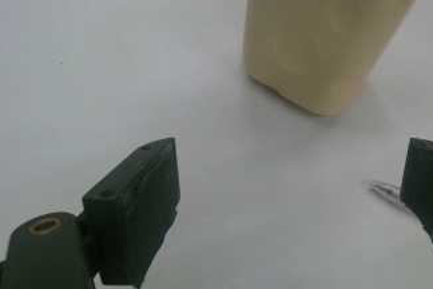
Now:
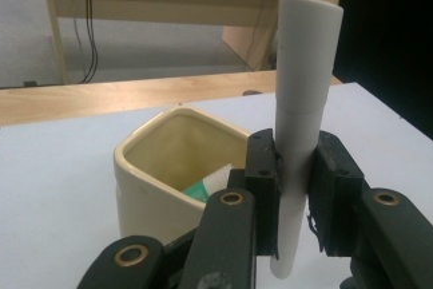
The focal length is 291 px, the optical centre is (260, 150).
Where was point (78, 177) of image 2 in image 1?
[187, 3]
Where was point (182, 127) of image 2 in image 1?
out of view
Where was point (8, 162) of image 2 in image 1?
out of view
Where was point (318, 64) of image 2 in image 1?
moved
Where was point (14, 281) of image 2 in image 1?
[139, 87]
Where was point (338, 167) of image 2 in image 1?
on the gripper
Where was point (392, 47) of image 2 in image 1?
out of view
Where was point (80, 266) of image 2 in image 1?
[201, 85]
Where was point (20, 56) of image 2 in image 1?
out of view
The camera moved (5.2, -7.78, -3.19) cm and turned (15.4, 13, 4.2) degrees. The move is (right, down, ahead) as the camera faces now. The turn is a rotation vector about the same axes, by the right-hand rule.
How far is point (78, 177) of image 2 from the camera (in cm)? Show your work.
Match in image 1: (187, 3)
Lens distortion: small
With the camera's turn undone = (187, 3) rotated by (-15.4, -13, -4.2) degrees = (114, 91)
Parallax in y = 91 - 177 = -86 px
Pixels from centre = 91 - 150 = -59 px
Depth = (focal length * move down - pixels from centre * move ahead) / parallax = (291 * (-7.78) - (-59) * (-3.19)) / (-86) = (-2263.98 - 188.21) / (-86) = -2452.19 / (-86) = 28.5 cm
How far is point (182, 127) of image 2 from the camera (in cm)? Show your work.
Match in image 1: out of view, so can't triangulate
Estimated depth ~ 23.4 cm
